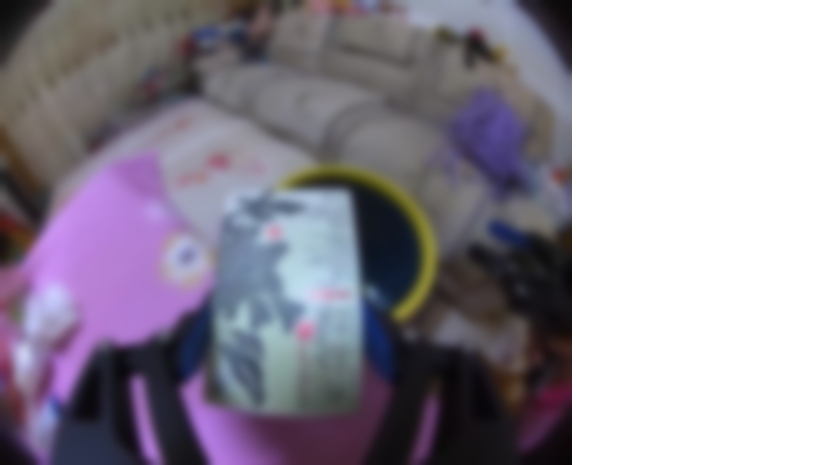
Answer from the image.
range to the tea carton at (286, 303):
9 centimetres
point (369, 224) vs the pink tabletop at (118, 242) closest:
The pink tabletop at (118, 242)
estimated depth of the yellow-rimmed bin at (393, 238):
30 centimetres
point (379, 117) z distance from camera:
84 centimetres
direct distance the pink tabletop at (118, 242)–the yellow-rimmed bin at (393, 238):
37 centimetres
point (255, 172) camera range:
101 centimetres
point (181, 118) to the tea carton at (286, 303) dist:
187 centimetres
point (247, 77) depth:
115 centimetres
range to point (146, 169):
29 centimetres
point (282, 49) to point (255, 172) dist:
125 centimetres
